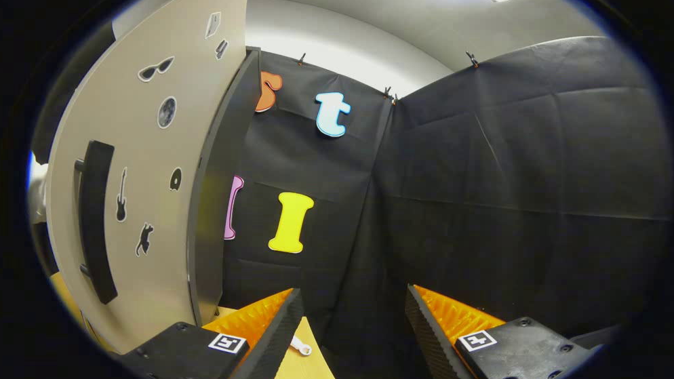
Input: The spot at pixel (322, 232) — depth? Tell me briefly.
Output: About 1084 millimeters from the camera.
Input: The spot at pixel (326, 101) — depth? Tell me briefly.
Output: About 1062 millimeters from the camera.
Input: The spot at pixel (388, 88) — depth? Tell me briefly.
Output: About 1290 millimeters from the camera.
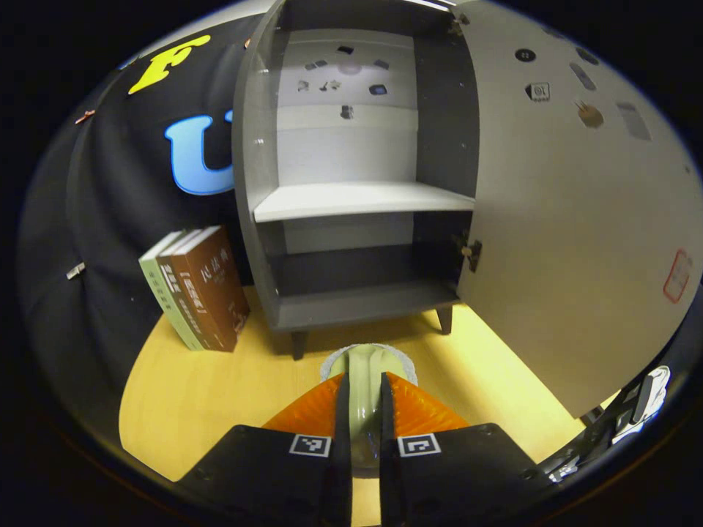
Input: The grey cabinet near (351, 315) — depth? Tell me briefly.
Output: About 369 millimeters from the camera.
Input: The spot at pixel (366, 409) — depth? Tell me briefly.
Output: About 98 millimeters from the camera.
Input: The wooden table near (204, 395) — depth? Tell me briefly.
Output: About 315 millimeters from the camera.
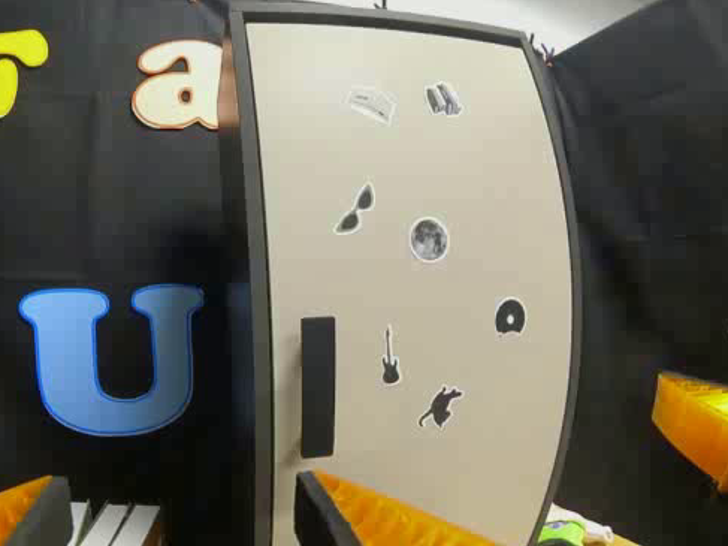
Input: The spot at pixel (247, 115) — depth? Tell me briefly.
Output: About 424 millimeters from the camera.
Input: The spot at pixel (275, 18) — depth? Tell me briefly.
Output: About 437 millimeters from the camera.
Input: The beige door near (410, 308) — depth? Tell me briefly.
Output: About 459 millimeters from the camera.
